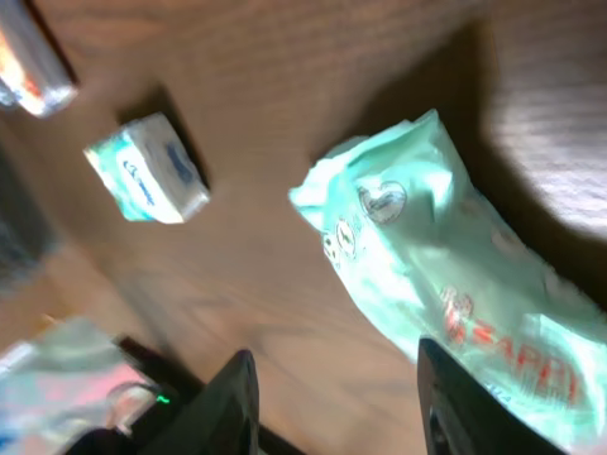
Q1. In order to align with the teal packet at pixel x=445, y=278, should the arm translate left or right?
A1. Right

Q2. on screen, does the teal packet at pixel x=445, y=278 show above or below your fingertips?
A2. Above

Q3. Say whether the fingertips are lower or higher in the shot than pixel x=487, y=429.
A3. Higher

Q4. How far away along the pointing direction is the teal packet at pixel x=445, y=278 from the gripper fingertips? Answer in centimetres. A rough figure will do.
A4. About 2 centimetres

